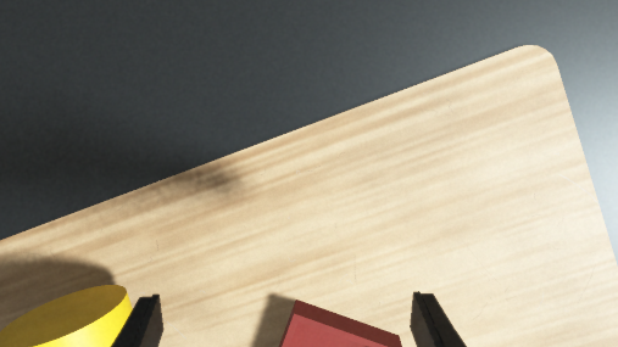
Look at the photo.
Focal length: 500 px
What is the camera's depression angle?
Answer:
78 degrees
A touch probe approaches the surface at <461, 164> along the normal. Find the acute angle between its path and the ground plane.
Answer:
90 degrees
